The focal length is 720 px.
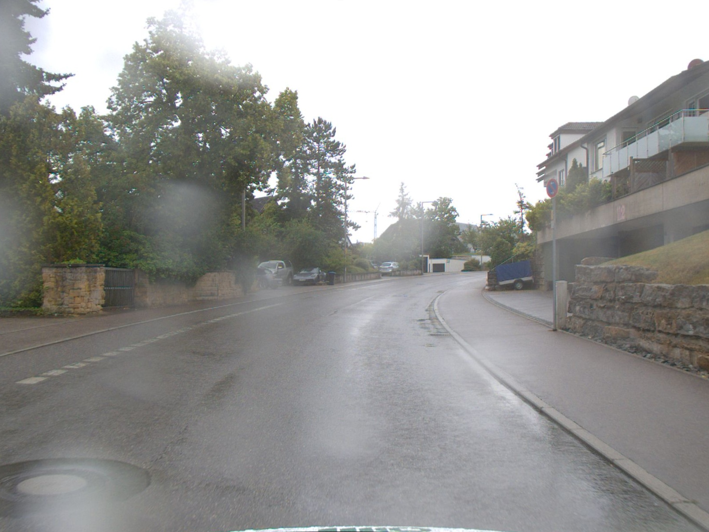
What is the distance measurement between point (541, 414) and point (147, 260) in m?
17.7

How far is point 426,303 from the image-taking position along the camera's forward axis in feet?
99.6

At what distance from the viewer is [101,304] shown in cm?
1960

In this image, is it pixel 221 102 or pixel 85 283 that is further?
pixel 221 102

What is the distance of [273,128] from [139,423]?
21402 millimetres

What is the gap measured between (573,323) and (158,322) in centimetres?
1005

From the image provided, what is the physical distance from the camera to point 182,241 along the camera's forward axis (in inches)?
991

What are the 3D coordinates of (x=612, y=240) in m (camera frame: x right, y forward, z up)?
(12.98, 36.40, 1.20)

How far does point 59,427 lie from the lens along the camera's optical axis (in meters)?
6.53

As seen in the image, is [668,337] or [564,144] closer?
[668,337]

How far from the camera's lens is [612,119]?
115 ft

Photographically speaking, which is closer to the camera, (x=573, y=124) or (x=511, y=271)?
(x=511, y=271)

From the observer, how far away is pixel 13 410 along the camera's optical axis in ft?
23.8

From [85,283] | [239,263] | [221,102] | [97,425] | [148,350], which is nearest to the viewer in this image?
[97,425]

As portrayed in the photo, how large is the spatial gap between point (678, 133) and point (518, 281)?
1775cm

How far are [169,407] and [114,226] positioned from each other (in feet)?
54.8

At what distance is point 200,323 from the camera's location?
59.6 ft

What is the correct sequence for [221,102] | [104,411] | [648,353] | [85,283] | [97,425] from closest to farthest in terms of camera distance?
[97,425]
[104,411]
[648,353]
[85,283]
[221,102]

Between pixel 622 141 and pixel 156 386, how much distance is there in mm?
32133

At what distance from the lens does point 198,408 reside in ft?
24.8

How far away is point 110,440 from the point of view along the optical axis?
613cm

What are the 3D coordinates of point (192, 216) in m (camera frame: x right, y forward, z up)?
(-5.96, 26.12, 1.73)

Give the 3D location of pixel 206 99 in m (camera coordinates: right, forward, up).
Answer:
(-5.21, 25.11, 5.61)
